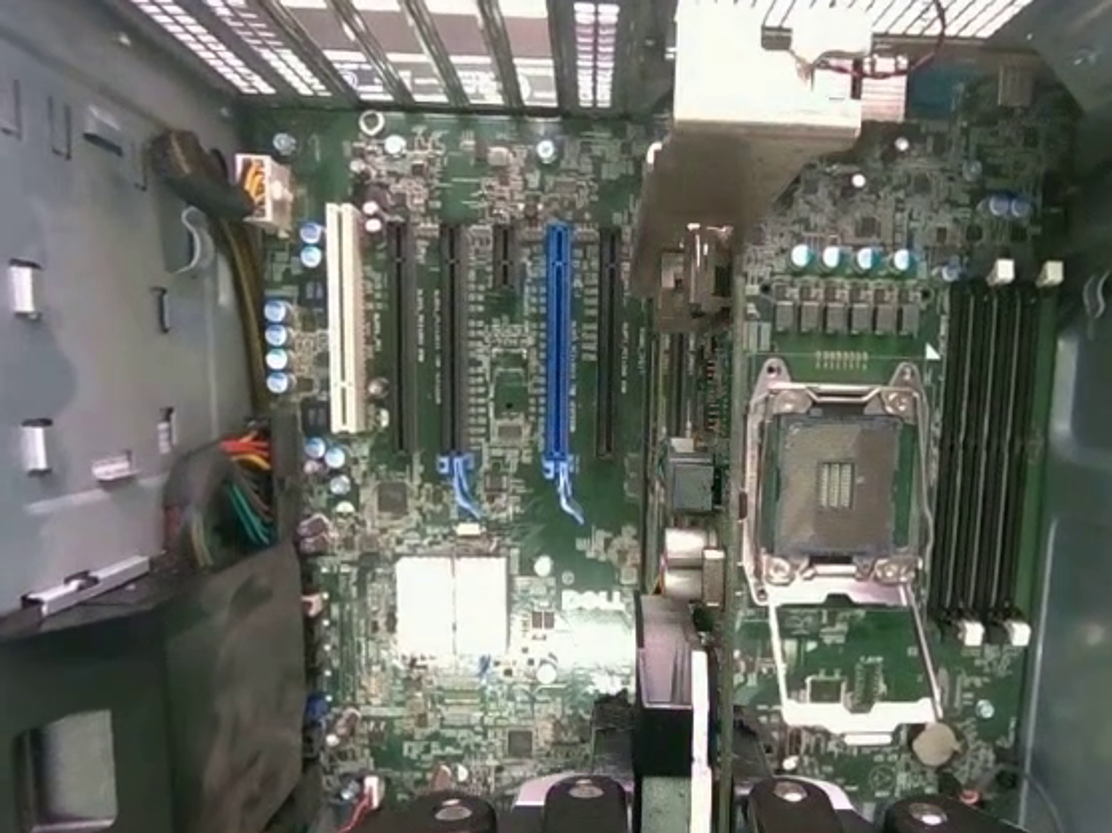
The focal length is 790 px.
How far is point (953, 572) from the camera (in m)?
0.335
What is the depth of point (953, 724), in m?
0.346
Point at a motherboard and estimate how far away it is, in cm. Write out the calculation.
Pixel: (477, 596)
Endpoints: (307, 458), (1042, 436)
Apparent size = √((1042 - 307)² + (458 - 436)²) = 735 px
Actual size ≈ 30.3 cm
Distance = focal length × actual size / apparent size = 790 × 30.3 / 735 = 32.6 cm
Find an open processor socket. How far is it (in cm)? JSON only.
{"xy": [837, 461], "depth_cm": 32.4}
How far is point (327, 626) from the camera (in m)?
0.323
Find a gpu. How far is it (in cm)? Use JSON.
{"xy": [674, 688], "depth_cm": 12.6}
